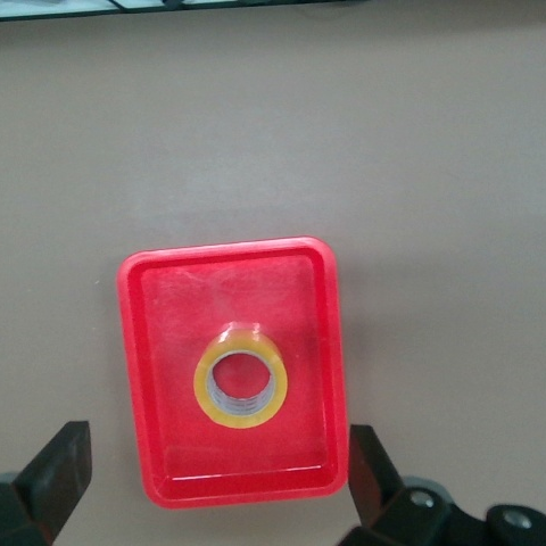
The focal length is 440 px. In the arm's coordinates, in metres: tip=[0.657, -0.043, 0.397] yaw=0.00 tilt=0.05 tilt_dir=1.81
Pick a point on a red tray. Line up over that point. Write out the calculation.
Red tray: pixel (183, 296)
Going straight down, the gripper lands at: (245, 299)
Error right in the image: about -0.077 m
Error up in the image: about 0.005 m
Image right, in the arm's axes = (cos(yaw), sin(yaw)) = (cos(0.00), sin(0.00)) = (1.000, 0.000)
Image up, in the arm's axes = (-sin(yaw), cos(yaw)) = (0.000, 1.000)
Move = error right * image right + error up * image up = -0.077 * (1.000, 0.000) + 0.005 * (0.000, 1.000) = (-0.077, 0.005) m
Target = tip + move = (0.657, -0.043) + (-0.077, 0.005) = (0.580, -0.038) m
Length of the move = sqrt((-0.077)^2 + 0.005^2) = 0.077 m
Lined up to begin with (within 0.02 m)? 0.077 >= 0.02, so no
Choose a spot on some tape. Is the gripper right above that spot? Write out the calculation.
Tape: pixel (231, 412)
Going straight down, the gripper lands at: (245, 299)
Error right in the image: about -0.017 m
Error up in the image: about -0.132 m
Image right, in the arm's axes = (cos(yaw), sin(yaw)) = (cos(0.00), sin(0.00)) = (1.000, 0.000)
Image up, in the arm's axes = (-sin(yaw), cos(yaw)) = (0.000, 1.000)
Move = error right * image right + error up * image up = -0.017 * (1.000, 0.000) + (-0.132) * (0.000, 1.000) = (-0.017, -0.132) m
Target = tip + move = (0.657, -0.043) + (-0.017, -0.132) = (0.640, -0.175) m
Length of the move = sqrt((-0.017)^2 + (-0.132)^2) = 0.133 m
Lined up (within 0.02 m)? 0.133 >= 0.02, so no
